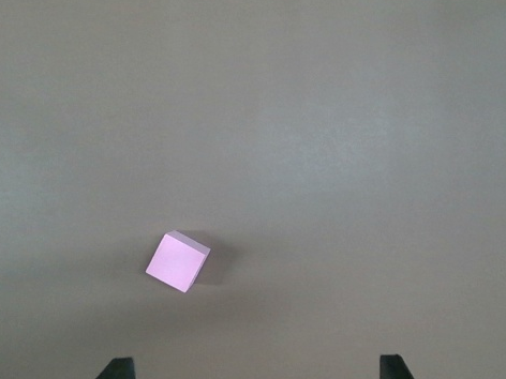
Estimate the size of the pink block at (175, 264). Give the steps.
Real size: about 6.8 cm
Edge pixels: (166, 283), (189, 238)
Size in pixels = sqrt((189 - 166)^2 + (283 - 238)^2) = 51 px
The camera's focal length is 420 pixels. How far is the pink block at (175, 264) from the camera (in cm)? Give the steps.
Distance from the camera = focal length * real size / size in pixels = 420 * 6.8 / 51 = 56.0 cm
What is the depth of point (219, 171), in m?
0.623
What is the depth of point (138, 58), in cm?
60.9
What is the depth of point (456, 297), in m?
0.651
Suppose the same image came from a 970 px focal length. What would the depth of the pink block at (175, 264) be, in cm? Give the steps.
Distance from the camera = focal length * real size / size in pixels = 970 * 6.8 / 51 = 129.3 cm
